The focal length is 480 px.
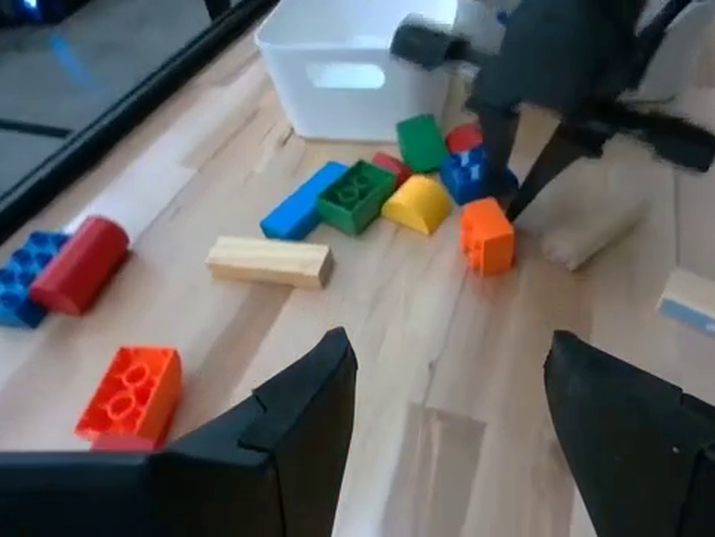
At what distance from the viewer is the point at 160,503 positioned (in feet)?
0.12

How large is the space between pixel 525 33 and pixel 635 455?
18.8 centimetres

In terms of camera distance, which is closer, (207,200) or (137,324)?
(137,324)

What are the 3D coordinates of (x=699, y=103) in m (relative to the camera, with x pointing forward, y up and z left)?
(0.369, 0.136, -0.281)

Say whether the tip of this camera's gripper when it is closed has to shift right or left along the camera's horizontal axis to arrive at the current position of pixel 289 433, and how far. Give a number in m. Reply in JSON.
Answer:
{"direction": "left", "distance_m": 0.029}

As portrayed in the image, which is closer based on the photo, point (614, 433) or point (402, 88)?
point (614, 433)

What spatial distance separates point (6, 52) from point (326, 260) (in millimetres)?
3668

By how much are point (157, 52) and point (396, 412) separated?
10.065ft

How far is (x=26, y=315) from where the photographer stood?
1.014ft

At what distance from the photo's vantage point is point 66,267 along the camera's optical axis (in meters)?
0.31

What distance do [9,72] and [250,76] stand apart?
3.13 meters

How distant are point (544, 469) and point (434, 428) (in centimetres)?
5.4

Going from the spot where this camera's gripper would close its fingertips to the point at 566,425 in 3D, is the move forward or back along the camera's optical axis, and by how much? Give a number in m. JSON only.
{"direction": "back", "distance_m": 0.019}

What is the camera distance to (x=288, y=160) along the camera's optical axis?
39.5 centimetres

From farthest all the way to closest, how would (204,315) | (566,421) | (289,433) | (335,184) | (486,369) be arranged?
1. (335,184)
2. (204,315)
3. (486,369)
4. (566,421)
5. (289,433)

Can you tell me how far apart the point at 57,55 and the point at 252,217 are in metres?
3.28

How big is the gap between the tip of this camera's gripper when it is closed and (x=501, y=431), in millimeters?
141

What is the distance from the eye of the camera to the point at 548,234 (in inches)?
11.92

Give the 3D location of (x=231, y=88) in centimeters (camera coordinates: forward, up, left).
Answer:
(48.3, 17.5, 12.1)

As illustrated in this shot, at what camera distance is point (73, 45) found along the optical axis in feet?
9.88

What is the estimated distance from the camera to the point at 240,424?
2.60 inches

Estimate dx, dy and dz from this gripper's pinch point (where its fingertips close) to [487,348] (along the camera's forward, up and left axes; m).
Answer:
(0.148, -0.023, -0.050)

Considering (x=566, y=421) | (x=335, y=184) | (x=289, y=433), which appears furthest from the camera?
(x=335, y=184)

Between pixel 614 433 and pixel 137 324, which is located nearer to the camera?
pixel 614 433

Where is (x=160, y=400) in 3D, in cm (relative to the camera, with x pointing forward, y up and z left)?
(24.9, -6.6, 9.8)

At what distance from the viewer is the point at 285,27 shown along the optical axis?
0.40m

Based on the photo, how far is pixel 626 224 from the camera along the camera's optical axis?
298 millimetres
